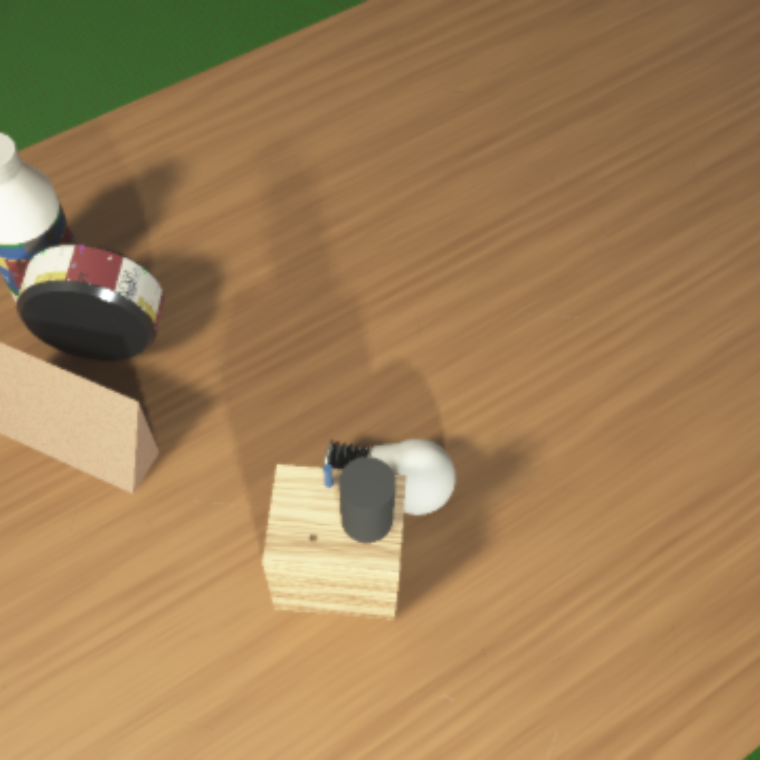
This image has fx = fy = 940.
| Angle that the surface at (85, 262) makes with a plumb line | 82 deg |
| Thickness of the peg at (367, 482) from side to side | 2.7cm |
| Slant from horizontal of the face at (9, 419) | 65 deg |
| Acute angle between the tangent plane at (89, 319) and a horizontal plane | 90 deg |
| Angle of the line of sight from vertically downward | 30 deg |
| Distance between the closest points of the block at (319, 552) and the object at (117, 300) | 13.7cm |
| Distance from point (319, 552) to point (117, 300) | 19.9cm |
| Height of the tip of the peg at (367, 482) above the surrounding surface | 4.4cm |
